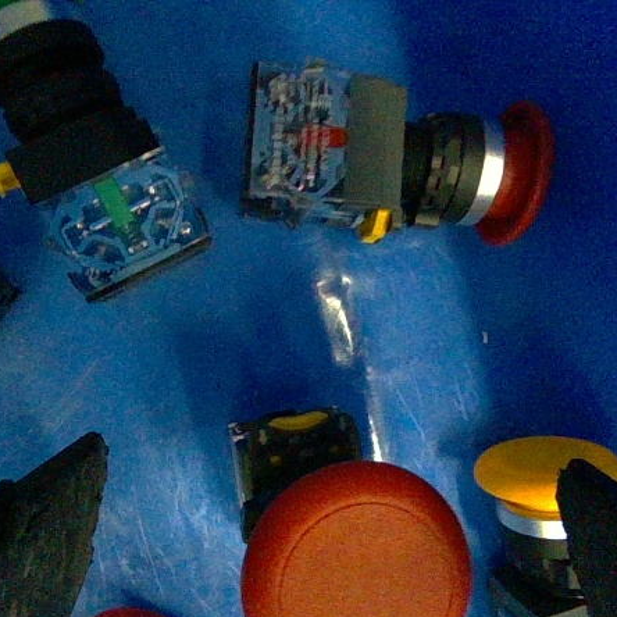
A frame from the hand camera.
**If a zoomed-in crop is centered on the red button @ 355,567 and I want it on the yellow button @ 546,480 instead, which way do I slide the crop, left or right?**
Right

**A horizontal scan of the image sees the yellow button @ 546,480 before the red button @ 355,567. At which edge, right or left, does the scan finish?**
Left

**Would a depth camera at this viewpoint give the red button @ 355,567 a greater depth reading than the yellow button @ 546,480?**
No

